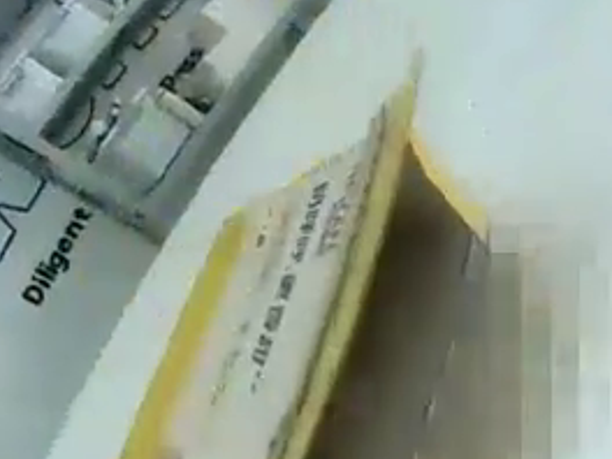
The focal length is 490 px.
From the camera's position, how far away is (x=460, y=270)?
0.216 meters

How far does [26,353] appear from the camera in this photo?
1894 mm

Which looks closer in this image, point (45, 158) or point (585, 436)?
point (585, 436)

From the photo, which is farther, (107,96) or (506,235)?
(107,96)

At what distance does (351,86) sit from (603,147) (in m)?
0.350

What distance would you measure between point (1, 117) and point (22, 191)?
553 millimetres

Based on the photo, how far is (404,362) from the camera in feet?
0.677

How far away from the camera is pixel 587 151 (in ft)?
0.624

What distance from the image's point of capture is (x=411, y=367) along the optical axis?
0.660ft

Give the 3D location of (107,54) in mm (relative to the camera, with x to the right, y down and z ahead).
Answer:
(-876, -861, 2060)

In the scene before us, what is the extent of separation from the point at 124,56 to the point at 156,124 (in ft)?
2.368

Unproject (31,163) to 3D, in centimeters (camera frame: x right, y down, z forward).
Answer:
(-119.5, -35.3, 193.5)

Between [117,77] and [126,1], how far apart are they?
0.509 metres

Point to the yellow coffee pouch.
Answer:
(272, 316)

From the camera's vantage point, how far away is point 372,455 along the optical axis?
0.185 meters

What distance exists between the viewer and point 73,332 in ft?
6.679

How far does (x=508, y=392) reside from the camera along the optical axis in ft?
0.508

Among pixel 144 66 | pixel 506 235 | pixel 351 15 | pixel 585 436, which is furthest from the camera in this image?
pixel 144 66
